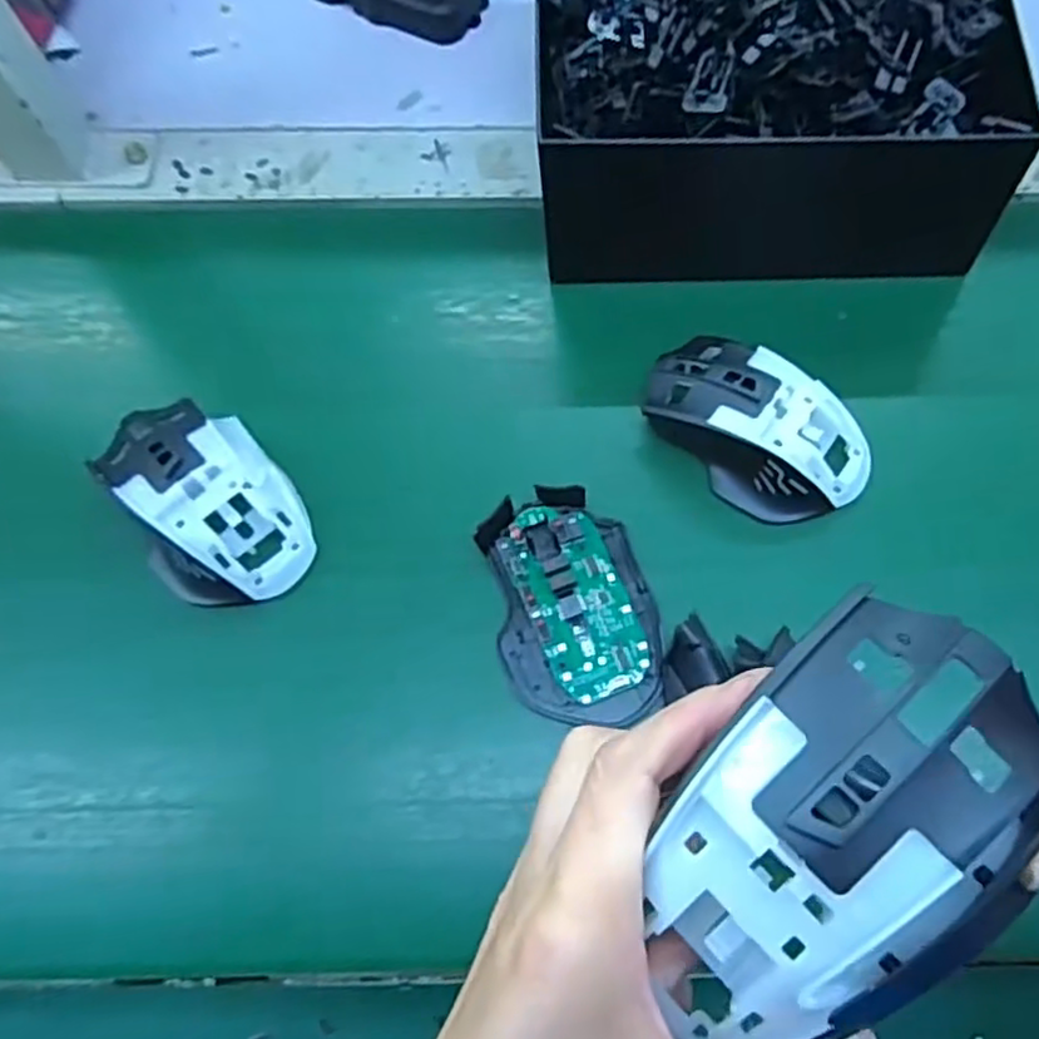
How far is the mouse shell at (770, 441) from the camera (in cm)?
39.9
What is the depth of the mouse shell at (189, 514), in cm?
38.6
